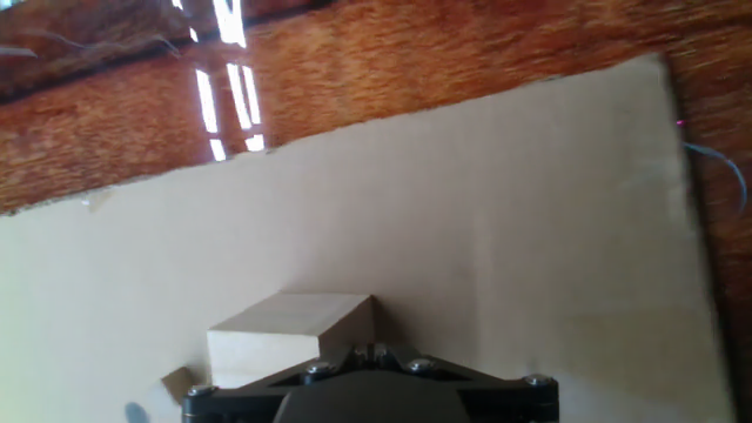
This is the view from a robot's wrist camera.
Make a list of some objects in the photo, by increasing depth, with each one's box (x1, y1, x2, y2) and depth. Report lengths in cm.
- wooden block: [208, 294, 374, 388], 21.3 cm
- cardboard sheet: [0, 56, 731, 423], 24.0 cm

